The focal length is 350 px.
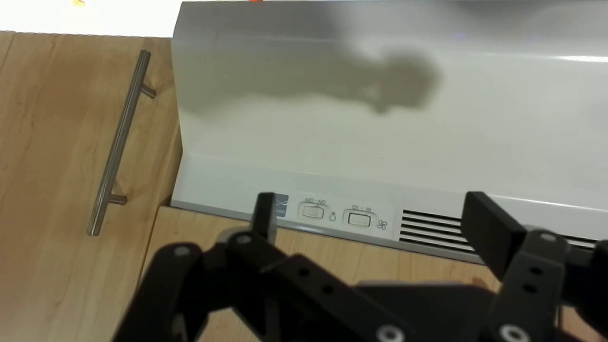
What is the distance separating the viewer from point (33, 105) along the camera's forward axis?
45.1 cm

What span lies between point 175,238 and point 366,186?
206 mm

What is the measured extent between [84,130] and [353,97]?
346 millimetres

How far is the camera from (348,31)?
0.23m

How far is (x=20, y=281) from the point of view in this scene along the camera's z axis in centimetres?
39.2

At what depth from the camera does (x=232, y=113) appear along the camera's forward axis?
12.28 inches

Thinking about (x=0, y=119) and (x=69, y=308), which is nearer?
(x=69, y=308)

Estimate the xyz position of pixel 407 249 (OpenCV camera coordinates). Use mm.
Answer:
(94, 71, 321)

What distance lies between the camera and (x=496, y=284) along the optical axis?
291mm

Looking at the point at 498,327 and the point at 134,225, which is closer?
the point at 498,327

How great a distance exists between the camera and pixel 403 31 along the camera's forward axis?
0.22 metres

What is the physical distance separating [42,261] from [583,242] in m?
0.54

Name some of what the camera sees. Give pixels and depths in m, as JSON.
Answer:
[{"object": "light switch", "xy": [313, 211], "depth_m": 0.349}, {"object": "fan switch", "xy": [359, 219], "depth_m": 0.336}]

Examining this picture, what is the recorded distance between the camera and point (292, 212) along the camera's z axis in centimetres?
35.4

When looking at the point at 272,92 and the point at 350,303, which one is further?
the point at 272,92

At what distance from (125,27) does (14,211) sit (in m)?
0.51

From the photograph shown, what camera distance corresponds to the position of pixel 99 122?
0.42 metres

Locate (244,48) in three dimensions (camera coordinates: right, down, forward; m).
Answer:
(-0.044, -0.088, 0.248)
